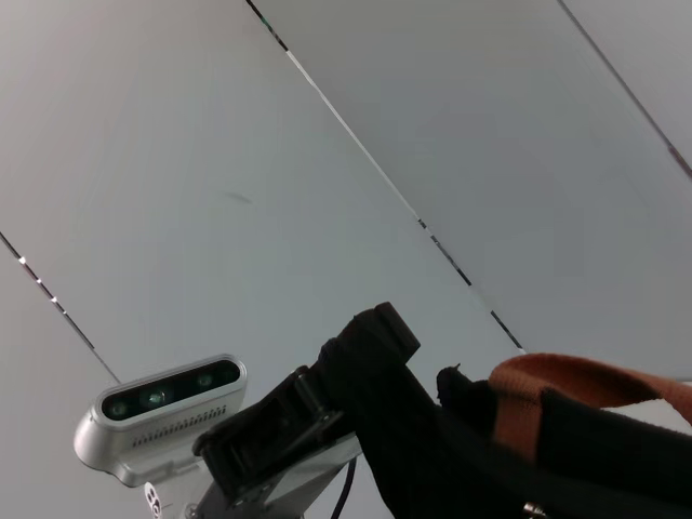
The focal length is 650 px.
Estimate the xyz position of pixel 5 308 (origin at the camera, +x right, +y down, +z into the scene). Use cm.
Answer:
(-37.7, 5.2, 71.8)

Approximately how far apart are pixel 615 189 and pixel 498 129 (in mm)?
124

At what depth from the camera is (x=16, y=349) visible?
2.346 feet

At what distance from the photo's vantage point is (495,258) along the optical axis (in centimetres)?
76.5

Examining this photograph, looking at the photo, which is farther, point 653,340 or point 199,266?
point 199,266

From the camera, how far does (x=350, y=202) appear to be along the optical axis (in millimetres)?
829

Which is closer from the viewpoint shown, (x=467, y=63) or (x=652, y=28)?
(x=652, y=28)

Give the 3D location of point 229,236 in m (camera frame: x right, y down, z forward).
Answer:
(-0.149, -0.030, 0.786)

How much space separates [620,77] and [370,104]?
13.53 inches

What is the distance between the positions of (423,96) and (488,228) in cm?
16.7

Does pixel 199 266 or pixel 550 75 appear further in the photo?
pixel 199 266

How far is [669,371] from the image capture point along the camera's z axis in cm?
64.0

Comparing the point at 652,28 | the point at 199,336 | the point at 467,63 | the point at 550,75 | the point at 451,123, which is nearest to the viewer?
the point at 652,28

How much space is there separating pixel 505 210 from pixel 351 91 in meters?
0.24

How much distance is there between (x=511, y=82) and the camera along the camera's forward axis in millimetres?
558

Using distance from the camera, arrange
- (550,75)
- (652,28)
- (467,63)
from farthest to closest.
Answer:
(467,63) → (550,75) → (652,28)

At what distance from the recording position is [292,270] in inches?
31.47

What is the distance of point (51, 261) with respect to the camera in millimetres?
735

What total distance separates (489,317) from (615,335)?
0.662 ft

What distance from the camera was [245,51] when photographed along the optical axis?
82.0cm

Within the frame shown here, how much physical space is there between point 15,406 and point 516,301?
573mm

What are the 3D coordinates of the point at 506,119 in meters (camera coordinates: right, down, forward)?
(0.138, -0.128, 0.594)

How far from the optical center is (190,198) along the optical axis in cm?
78.0
